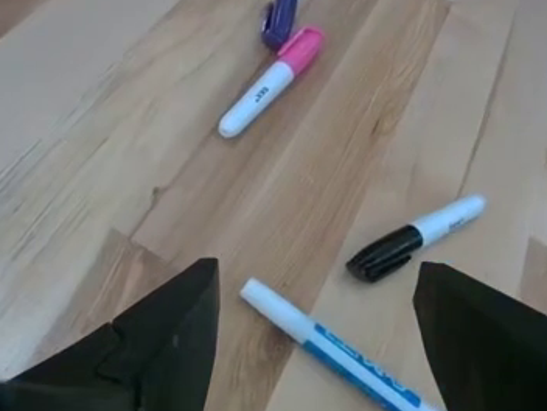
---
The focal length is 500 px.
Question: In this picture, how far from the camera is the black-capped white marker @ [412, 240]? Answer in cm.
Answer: 22.1 centimetres.

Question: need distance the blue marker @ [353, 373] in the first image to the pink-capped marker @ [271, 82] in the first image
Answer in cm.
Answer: 13.3 centimetres.

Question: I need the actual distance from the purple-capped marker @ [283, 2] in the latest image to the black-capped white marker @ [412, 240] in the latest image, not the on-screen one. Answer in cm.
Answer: 14.4 centimetres.

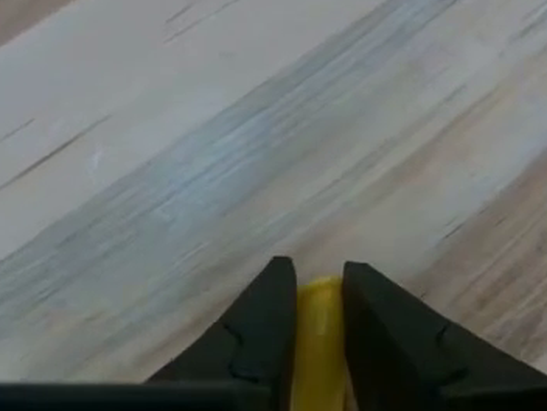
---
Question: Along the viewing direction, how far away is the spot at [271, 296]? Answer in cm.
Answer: 8.5 centimetres.

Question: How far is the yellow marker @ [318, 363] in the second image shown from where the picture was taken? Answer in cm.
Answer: 10.3 centimetres.

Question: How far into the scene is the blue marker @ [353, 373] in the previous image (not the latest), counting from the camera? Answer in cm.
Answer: 18.9 centimetres.

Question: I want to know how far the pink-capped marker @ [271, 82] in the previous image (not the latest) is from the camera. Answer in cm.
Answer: 23.8 centimetres.

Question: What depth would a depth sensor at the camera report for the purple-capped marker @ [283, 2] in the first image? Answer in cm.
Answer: 26.8 centimetres.

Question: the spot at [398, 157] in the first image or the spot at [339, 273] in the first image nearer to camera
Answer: The spot at [339, 273] in the first image.

